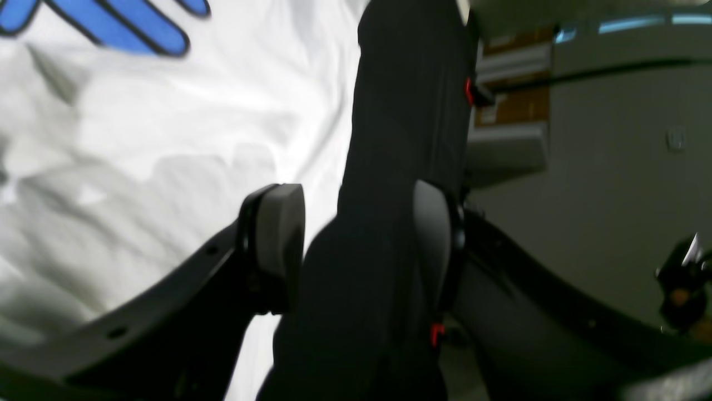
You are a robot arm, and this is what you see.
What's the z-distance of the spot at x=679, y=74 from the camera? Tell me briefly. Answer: The spot at x=679, y=74 appears at a camera distance of 66.0 in.
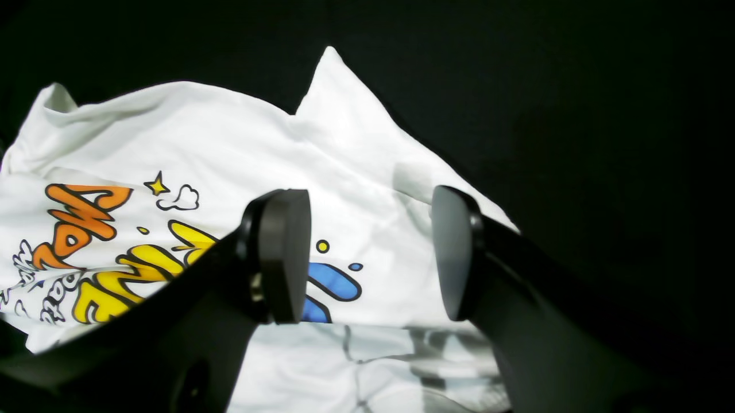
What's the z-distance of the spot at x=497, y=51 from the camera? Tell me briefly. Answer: The spot at x=497, y=51 appears at a camera distance of 9.3 in.
